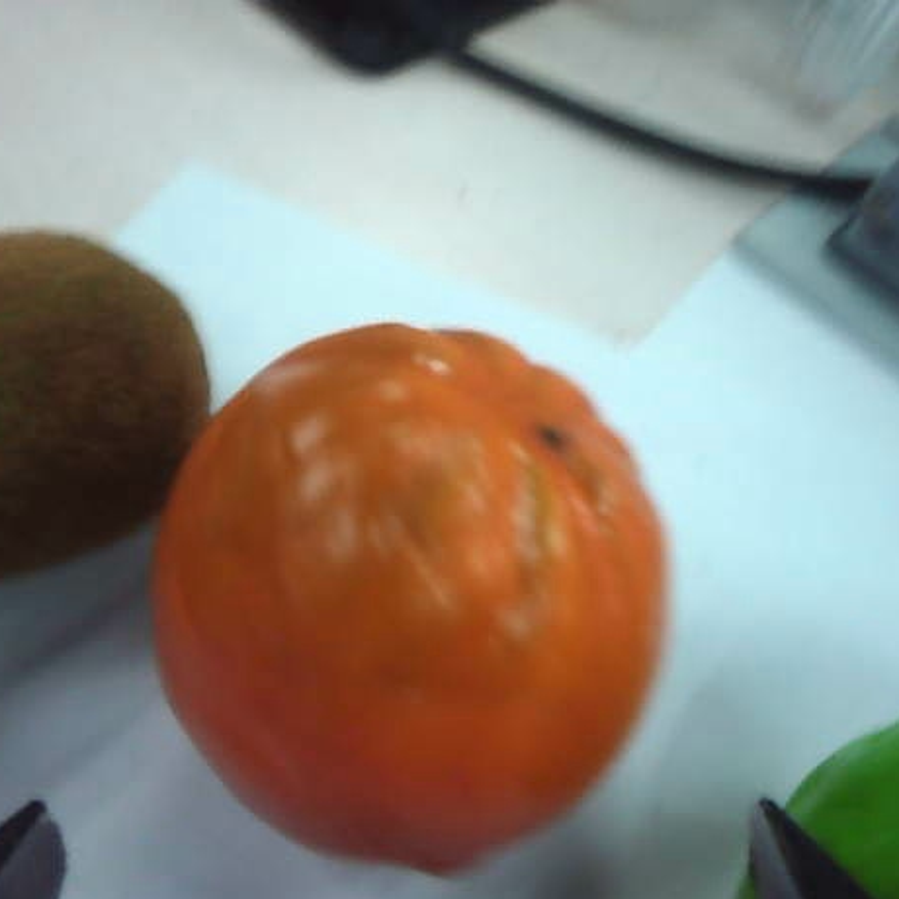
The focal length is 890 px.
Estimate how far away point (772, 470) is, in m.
0.21
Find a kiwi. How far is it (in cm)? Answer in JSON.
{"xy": [28, 389], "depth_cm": 13.3}
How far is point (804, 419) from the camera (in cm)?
22.1
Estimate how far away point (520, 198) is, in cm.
24.9
